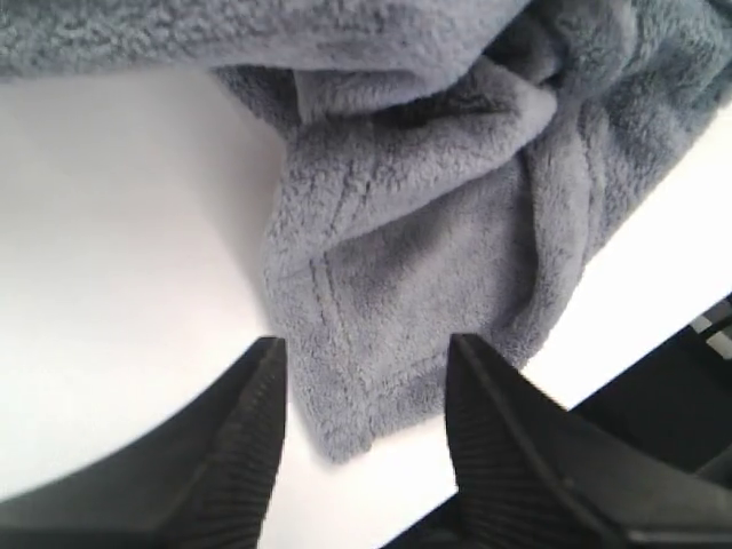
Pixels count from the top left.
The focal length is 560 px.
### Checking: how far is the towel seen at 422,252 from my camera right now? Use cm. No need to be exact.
Approx. 20cm.

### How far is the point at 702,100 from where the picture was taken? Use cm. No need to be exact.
Approx. 19cm.

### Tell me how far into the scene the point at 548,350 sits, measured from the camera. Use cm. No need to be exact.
Approx. 22cm.

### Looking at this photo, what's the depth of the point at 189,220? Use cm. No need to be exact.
Approx. 19cm.

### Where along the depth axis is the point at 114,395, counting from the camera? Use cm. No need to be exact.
Approx. 20cm.

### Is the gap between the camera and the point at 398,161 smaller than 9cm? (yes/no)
No.

